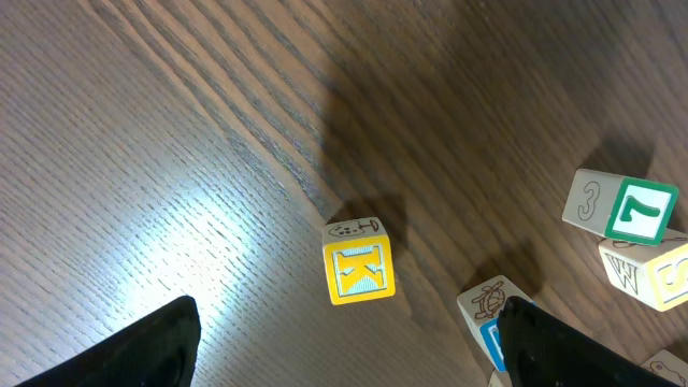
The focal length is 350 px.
Sweeping your eyes left to right across the picture, which one do you see second, the white cube @ (481, 301) or the wooden cube @ (357, 251)?
[A] the white cube
[B] the wooden cube
Answer: [A]
If x were measured leftward from the right edge, which of the white cube @ (481, 301) and the image centre would have the higher x, the object or the centre?
[A] the centre
[B] the object
Answer: [A]
